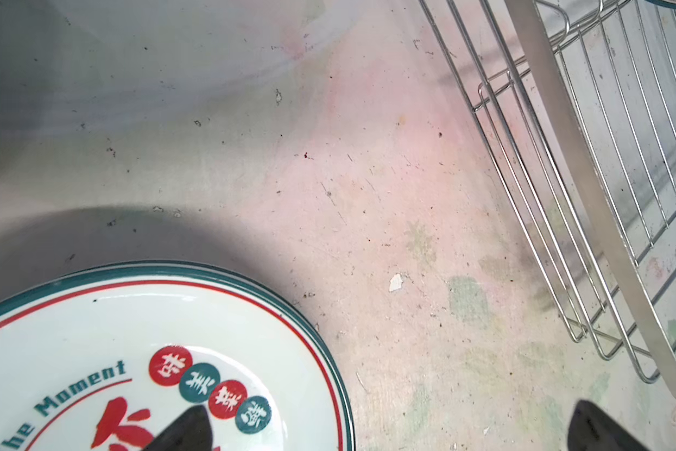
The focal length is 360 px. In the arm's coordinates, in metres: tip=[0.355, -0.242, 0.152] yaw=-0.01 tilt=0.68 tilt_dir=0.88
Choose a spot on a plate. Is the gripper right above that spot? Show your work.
Plate: at (23, 407)
Where the gripper would land: (292, 324)
Gap right in the picture: about -0.108 m
Gap up in the picture: about -0.024 m
Picture right, in the arm's axes = (cos(yaw), sin(yaw)) = (cos(-0.01), sin(-0.01)) = (1.000, -0.010)
Picture up, in the arm's axes = (-sin(yaw), cos(yaw)) = (0.010, 1.000)
Move = gap right * picture right + gap up * picture up = -0.108 * (1.000, -0.010) + (-0.024) * (0.010, 1.000) = (-0.108, -0.023) m
Goal = tip + move = (0.355, -0.242) + (-0.108, -0.023) = (0.247, -0.265) m
Distance to move = sqrt((-0.108)^2 + (-0.023)^2) = 0.110 m
Lined up (within 0.02 m)? 0.110 >= 0.02, so no
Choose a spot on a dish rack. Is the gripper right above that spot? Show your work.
Dish rack: at (599, 83)
Where the gripper would land: (292, 324)
Gap right in the picture: about 0.298 m
Gap up in the picture: about 0.174 m
Picture right, in the arm's axes = (cos(yaw), sin(yaw)) = (cos(-0.01), sin(-0.01)) = (1.000, -0.010)
Picture up, in the arm's axes = (-sin(yaw), cos(yaw)) = (0.010, 1.000)
Move = gap right * picture right + gap up * picture up = 0.298 * (1.000, -0.010) + 0.174 * (0.010, 1.000) = (0.300, 0.171) m
Goal = tip + move = (0.355, -0.242) + (0.300, 0.171) = (0.655, -0.071) m
Distance to move = sqrt(0.300^2 + 0.171^2) = 0.345 m
Lined up (within 0.02 m)? 0.345 >= 0.02, so no
